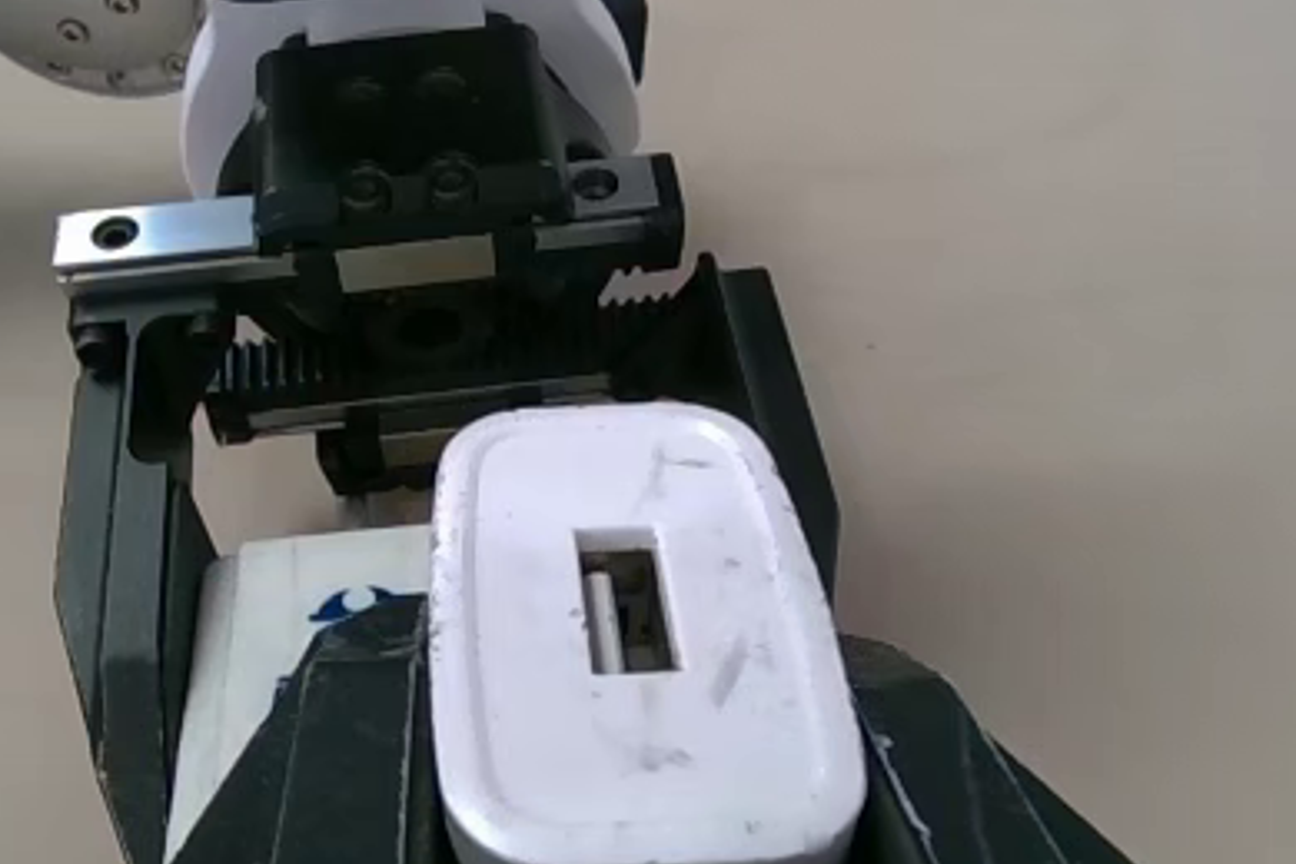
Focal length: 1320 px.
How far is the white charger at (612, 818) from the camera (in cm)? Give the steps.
Real size ≈ 2.1 cm
Endpoints: (450, 830), (861, 801)
Size in pixels = √((861 - 450)² + (830 - 801)²) = 412 px
Depth = focal length · real size / size in pixels = 1320 · 2.1 / 412 = 6.7 cm
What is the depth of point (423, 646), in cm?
8.6
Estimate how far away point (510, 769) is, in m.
0.067
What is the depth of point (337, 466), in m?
0.183
